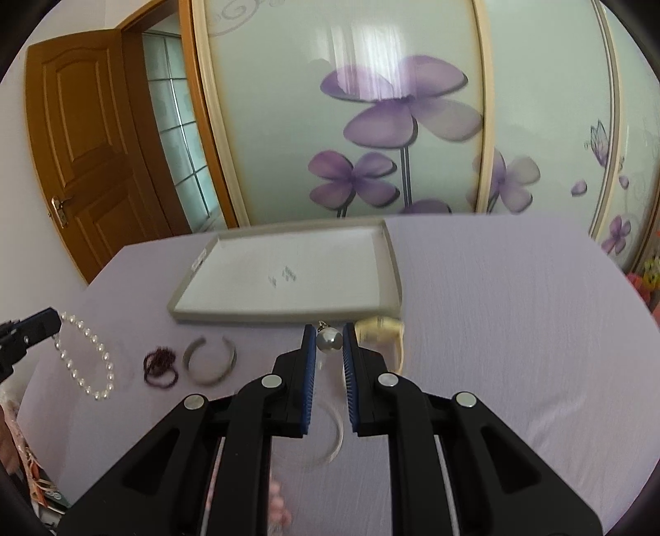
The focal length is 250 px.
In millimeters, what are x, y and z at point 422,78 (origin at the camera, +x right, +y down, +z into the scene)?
(258, -524, 527)

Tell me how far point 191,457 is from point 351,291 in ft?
0.906

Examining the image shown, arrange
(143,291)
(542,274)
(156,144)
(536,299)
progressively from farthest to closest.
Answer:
(156,144)
(143,291)
(542,274)
(536,299)

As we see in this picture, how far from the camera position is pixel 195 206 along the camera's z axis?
2116 mm

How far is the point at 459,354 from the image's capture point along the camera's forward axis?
22.1 centimetres

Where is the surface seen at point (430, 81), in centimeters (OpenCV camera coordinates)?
(28.1, -52.0, 52.9)

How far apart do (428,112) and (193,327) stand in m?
0.756

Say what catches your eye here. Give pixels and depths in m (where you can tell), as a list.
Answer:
- silver cuff (209, 361): 0.248 m
- grey tray (284, 318): 0.269 m
- grey pearl pendant (328, 340): 0.128 m
- dark red bead bracelet (159, 367)

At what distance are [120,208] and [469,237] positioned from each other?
5.547 feet

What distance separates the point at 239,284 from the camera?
0.349 meters

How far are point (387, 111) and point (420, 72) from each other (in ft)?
0.530

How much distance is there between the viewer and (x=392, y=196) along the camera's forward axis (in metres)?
0.767

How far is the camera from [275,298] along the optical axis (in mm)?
318

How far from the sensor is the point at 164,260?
17.28 inches

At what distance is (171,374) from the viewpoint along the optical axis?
0.768 feet

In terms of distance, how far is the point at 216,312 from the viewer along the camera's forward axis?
0.895ft

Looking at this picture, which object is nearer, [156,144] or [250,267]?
[250,267]

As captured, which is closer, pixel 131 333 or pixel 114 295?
pixel 131 333
